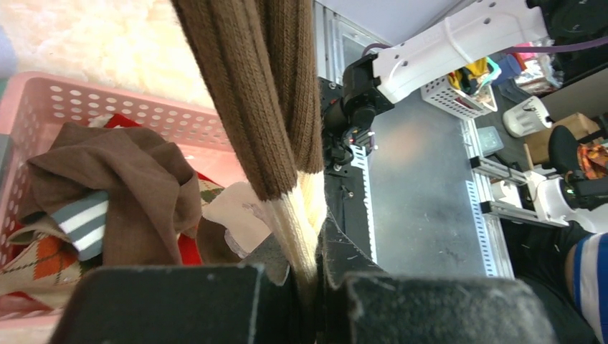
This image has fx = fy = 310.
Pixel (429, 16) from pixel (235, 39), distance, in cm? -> approximately 81.1 centimeters
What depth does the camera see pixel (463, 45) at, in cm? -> approximately 36.9 centimeters
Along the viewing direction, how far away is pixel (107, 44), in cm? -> approximately 40.3 centimeters
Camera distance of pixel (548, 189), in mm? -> approximately 897 millimeters
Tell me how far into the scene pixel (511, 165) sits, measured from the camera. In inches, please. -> approximately 115.0 inches
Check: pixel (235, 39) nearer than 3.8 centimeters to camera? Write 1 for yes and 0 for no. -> 0
